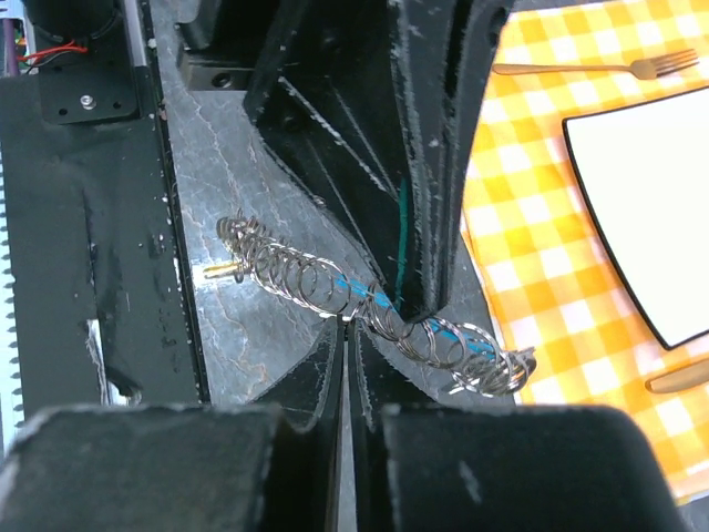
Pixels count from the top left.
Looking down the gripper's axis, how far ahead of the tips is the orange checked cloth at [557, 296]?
135mm.
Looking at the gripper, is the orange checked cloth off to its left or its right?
Right.
